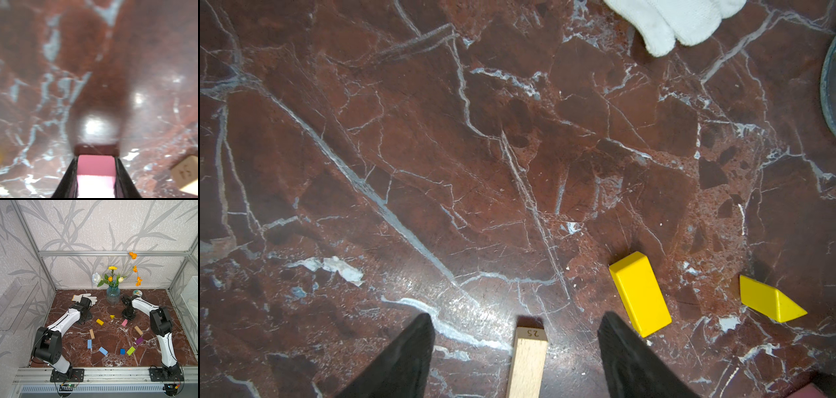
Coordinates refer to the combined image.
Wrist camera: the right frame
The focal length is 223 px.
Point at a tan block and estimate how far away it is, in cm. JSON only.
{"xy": [526, 365], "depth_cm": 17.8}
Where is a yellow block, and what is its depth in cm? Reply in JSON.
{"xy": [639, 296], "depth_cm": 18.0}
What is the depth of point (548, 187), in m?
0.182
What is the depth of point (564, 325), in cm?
19.3
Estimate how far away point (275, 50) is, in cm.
15.7
